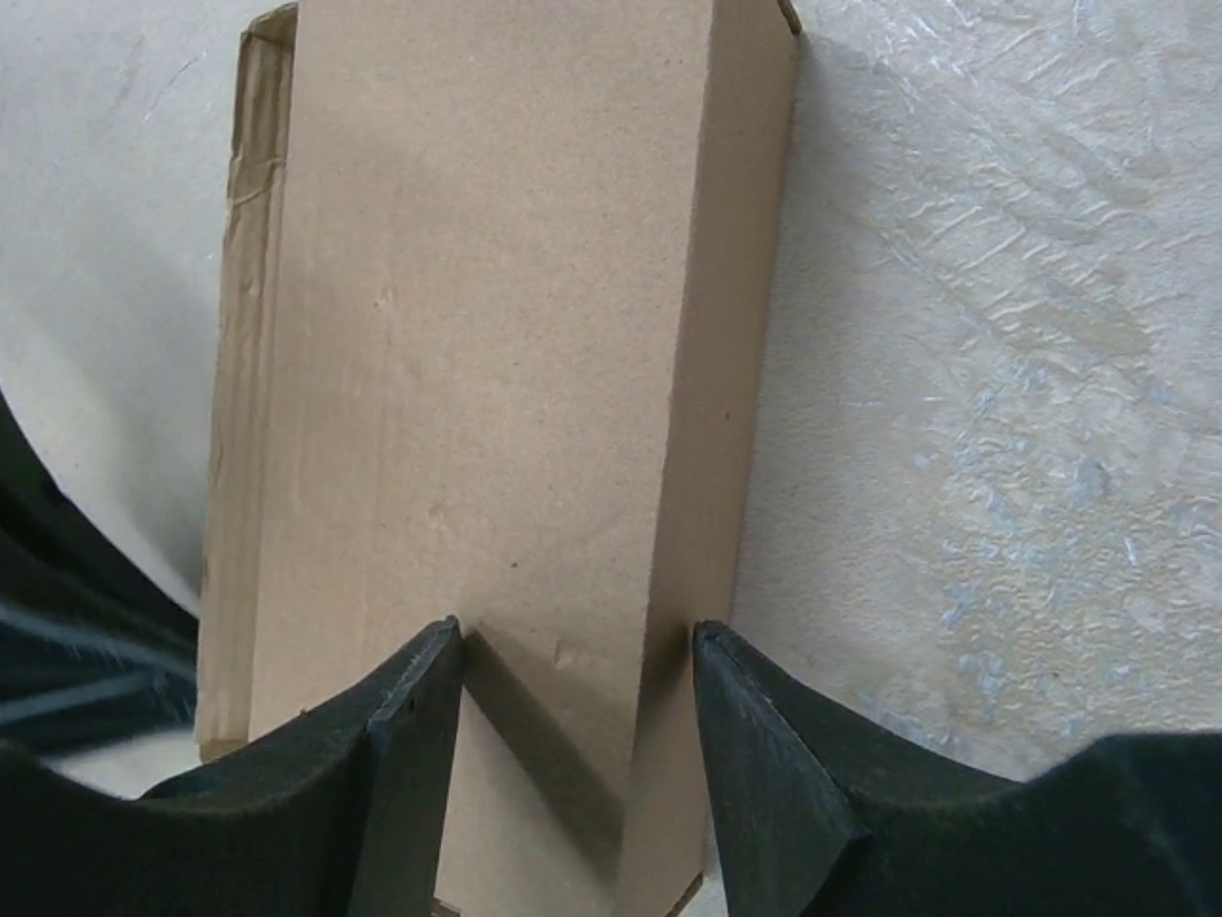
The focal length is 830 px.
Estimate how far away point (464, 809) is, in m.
0.150
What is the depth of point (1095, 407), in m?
0.148
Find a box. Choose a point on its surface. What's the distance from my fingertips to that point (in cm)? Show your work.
Where the fingertips would meet: at (579, 617), depth ≈ 14.8 cm
Box: at (487, 373), depth ≈ 14.5 cm
Ahead = object depth − fingertip depth = 14.5 − 14.8 = -0.3 cm
Right of the fingertips ≈ -1.6 cm
Down from the fingertips ≈ -4.3 cm
Straight-line distance = √(ahead² + right² + down²) = √((-0.3)² + (-1.6)² + (-4.3)²) = 4.6 cm
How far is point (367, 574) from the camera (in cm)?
15.9
